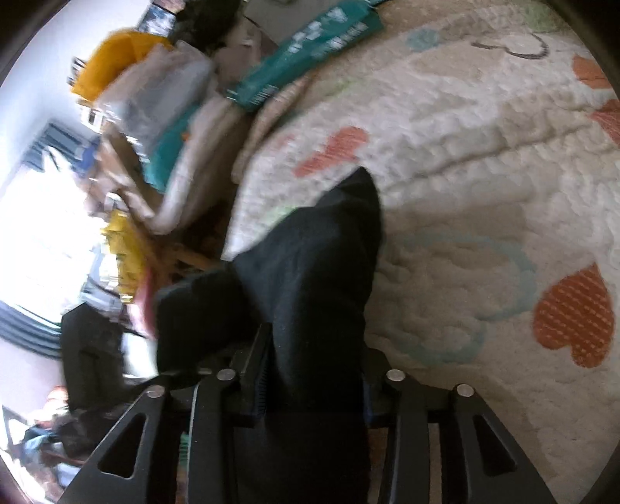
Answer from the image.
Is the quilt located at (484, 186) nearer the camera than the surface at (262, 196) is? yes
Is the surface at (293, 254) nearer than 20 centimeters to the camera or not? yes
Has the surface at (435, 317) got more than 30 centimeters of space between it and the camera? no
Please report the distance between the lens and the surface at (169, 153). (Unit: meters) I'd estimate 0.484 meters.
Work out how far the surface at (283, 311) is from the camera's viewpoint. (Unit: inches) About 3.8 inches from the camera.
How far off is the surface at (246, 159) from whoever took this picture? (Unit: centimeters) Estimated at 40.6 centimeters.
